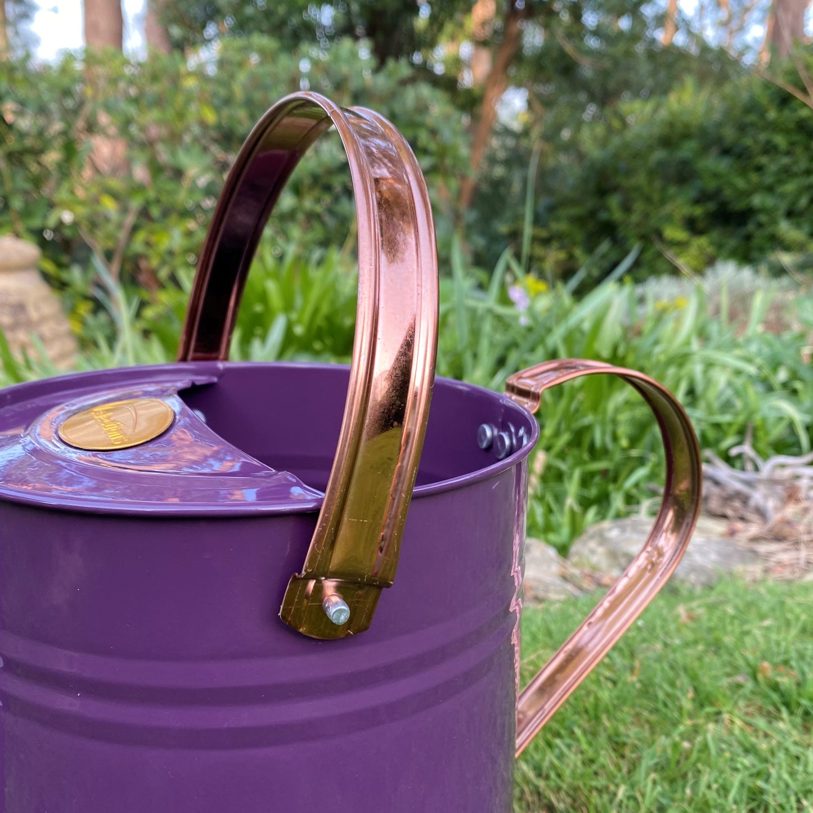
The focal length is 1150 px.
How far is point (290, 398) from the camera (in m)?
0.490
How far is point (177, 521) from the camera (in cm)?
31.3
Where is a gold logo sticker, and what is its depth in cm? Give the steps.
Position in the image: (117, 425)
Edge pixels: (59, 436), (174, 414)
Span in pixels = √((174 − 59)² + (436 − 414)²) = 117 px
Physical span ≈ 3.9 cm
Distance = focal length × physical span ÷ span in pixels = 1150 × 3.9 ÷ 117 = 38.3 cm
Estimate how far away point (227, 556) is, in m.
0.315
